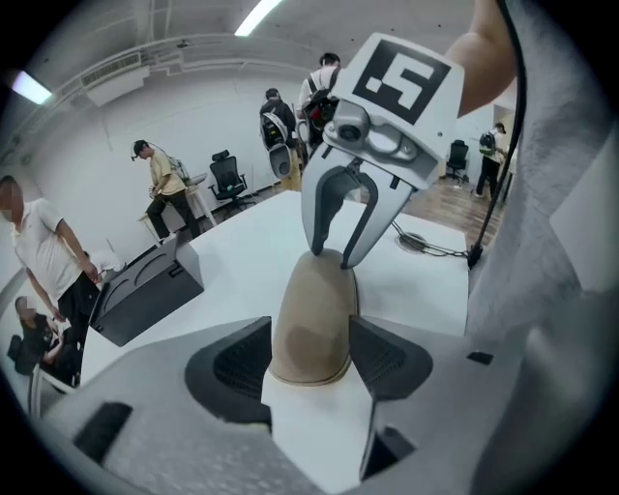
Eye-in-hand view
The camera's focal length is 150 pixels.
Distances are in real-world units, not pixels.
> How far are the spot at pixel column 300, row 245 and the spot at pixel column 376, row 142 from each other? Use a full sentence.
The distance of the spot at pixel column 300, row 245 from the spot at pixel column 376, row 142 is about 22.5 centimetres.
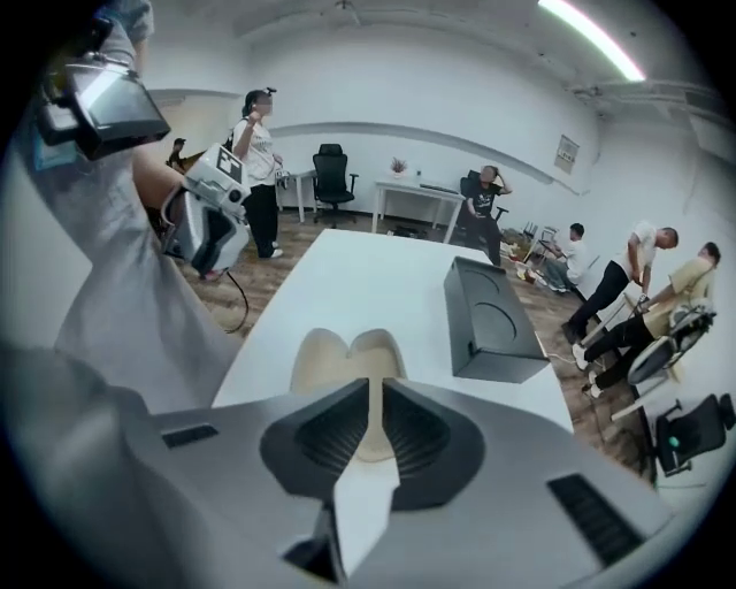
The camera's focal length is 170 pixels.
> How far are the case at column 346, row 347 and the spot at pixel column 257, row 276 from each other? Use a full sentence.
The distance of the case at column 346, row 347 from the spot at pixel column 257, row 276 is about 163.7 centimetres.
